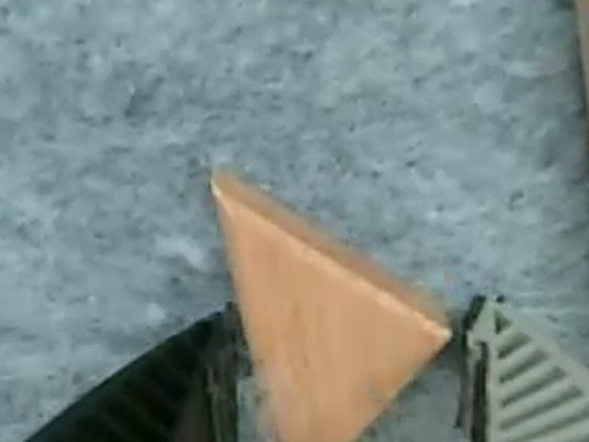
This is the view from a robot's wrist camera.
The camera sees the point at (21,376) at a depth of thirteen centimetres.
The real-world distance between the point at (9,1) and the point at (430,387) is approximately seven centimetres.
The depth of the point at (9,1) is ten centimetres.
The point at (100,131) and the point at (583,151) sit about six centimetres from each other.
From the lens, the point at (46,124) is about eleven centimetres away.
